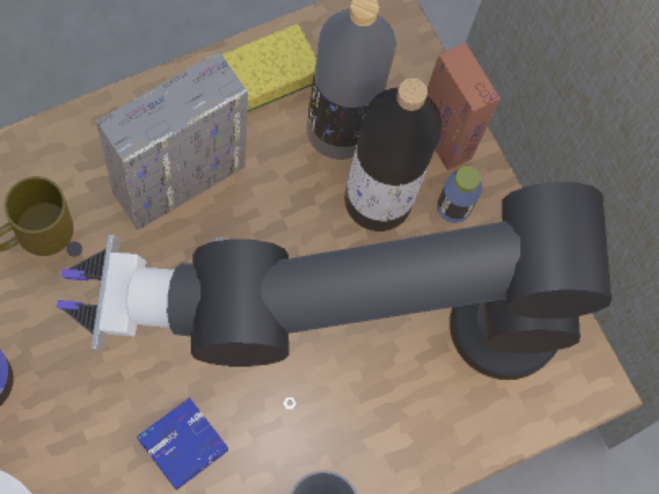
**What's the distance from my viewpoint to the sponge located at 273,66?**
Around 1.63 m.

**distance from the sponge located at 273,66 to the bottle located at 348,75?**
Around 0.24 m.

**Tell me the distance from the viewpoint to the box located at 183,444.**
Around 1.46 m.

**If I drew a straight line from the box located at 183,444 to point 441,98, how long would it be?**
Around 0.52 m.

